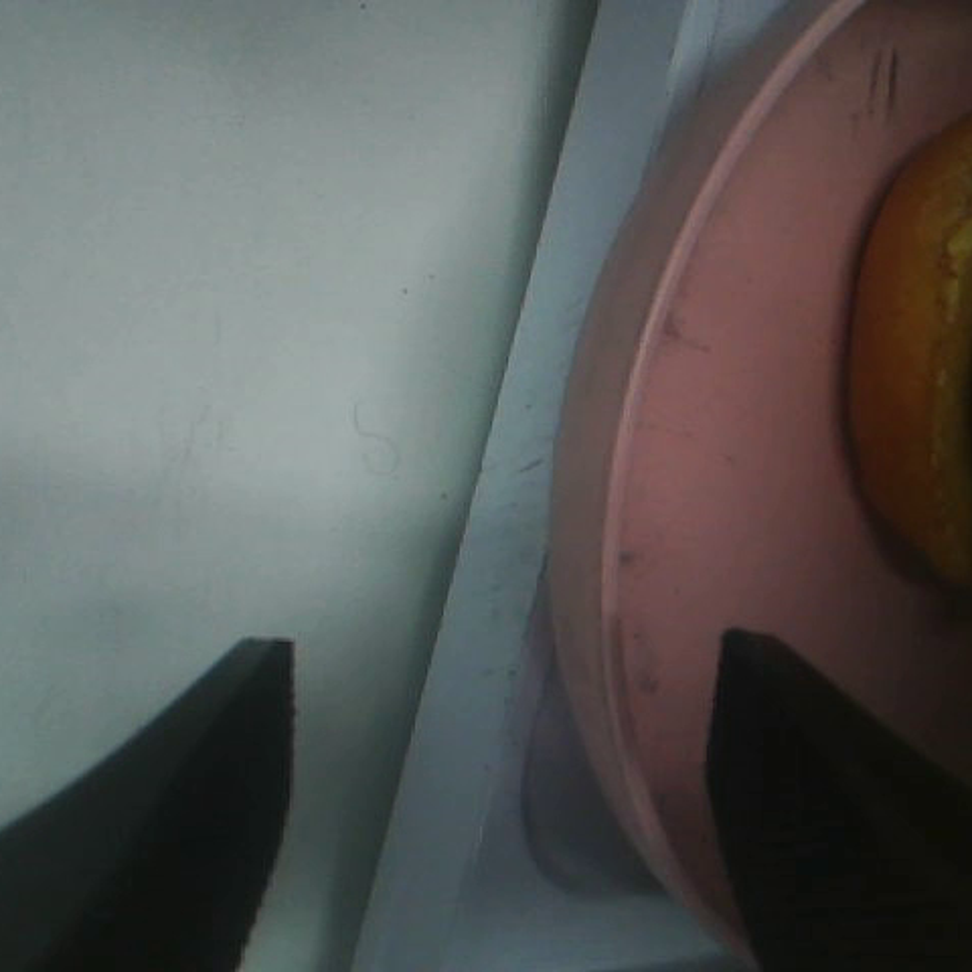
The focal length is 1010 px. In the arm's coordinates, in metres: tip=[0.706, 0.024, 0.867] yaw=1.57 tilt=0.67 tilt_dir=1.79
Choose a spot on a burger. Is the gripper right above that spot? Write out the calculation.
Burger: at (960, 387)
Going straight down, the gripper lands at: (196, 524)
Offset right in the image: about 0.127 m
Offset up in the image: about 0.025 m
Image right, in the arm's axes = (cos(yaw), sin(yaw)) = (cos(1.57), sin(1.57)) = (0.001, 1.000)
Image up, in the arm's axes = (-sin(yaw), cos(yaw)) = (-1.000, 0.001)
Move = offset right * image right + offset up * image up = 0.127 * (0.001, 1.000) + 0.025 * (-1.000, 0.001) = (-0.025, 0.127) m
New position = tip + move = (0.706, 0.024) + (-0.025, 0.127) = (0.681, 0.151) m
Distance to move = sqrt((-0.025)^2 + 0.127^2) = 0.129 m
Lined up (within 0.02 m)? 0.129 >= 0.02, so no
